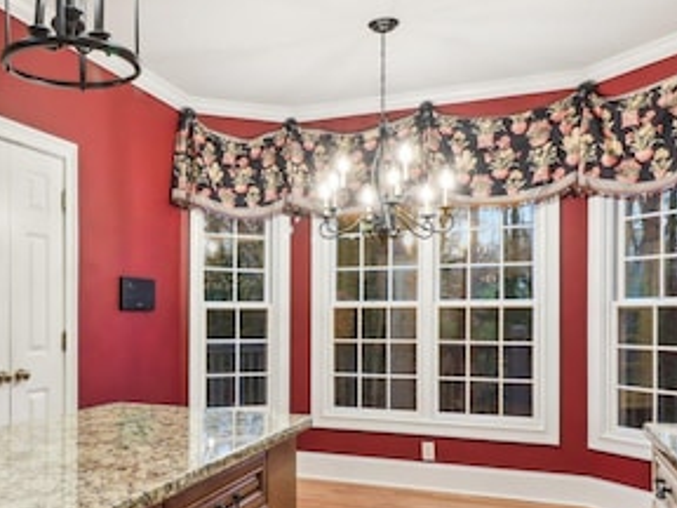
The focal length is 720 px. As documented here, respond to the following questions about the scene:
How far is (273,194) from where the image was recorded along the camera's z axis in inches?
205

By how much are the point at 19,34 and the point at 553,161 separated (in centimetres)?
322

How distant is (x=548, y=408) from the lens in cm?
489

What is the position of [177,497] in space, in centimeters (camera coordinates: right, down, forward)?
(-32, 48, 135)

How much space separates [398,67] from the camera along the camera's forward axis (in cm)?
470

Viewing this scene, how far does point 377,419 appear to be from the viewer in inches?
203

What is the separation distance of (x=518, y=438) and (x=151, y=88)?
331 centimetres

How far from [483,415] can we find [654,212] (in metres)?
1.60

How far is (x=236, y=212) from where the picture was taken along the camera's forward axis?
516 centimetres

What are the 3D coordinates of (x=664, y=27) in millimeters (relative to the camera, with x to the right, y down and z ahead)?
(1653, -1158, 4308)

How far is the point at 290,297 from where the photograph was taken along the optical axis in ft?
17.6

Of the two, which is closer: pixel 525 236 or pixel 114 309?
pixel 114 309

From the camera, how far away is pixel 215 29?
3.98 meters

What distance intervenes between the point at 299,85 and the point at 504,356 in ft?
7.42

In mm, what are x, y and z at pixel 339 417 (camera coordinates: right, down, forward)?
(-3, 1190, 5200)

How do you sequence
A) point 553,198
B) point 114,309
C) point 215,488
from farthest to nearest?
point 553,198
point 114,309
point 215,488

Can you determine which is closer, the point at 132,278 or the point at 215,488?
the point at 215,488

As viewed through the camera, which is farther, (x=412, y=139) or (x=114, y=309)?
(x=412, y=139)

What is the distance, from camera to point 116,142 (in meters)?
4.26

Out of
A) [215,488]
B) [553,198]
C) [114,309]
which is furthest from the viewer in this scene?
[553,198]

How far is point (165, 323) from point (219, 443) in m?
3.20

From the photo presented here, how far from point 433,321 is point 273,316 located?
1137 mm

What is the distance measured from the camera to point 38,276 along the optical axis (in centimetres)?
342
